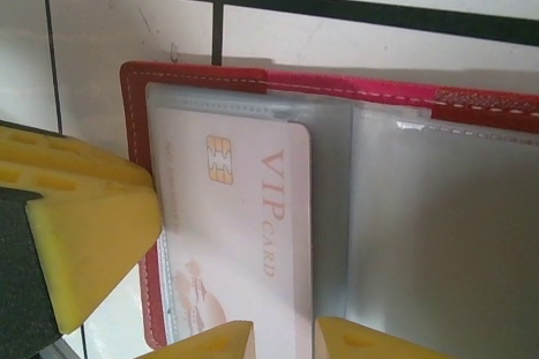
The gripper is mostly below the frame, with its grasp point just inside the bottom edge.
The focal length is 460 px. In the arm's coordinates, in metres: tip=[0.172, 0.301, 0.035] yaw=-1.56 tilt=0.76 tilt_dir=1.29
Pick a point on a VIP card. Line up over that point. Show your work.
VIP card: pixel (252, 239)
Going straight down, the gripper lands at: (328, 312)
Offset right in the picture ≈ -0.021 m
Offset up in the picture ≈ 0.014 m
Picture right, in the arm's axes = (cos(yaw), sin(yaw)) = (cos(-1.56), sin(-1.56)) = (0.011, -1.000)
Picture up, in the arm's axes = (-sin(yaw), cos(yaw)) = (1.000, 0.011)
Move = offset right * picture right + offset up * picture up = -0.021 * (0.011, -1.000) + 0.014 * (1.000, 0.011) = (0.014, 0.021) m
Target = tip + move = (0.172, 0.301) + (0.014, 0.021) = (0.186, 0.322) m
Length of the move = sqrt(0.014^2 + 0.021^2) = 0.025 m
Already lined up (within 0.02 m)? 0.025 >= 0.02, so no
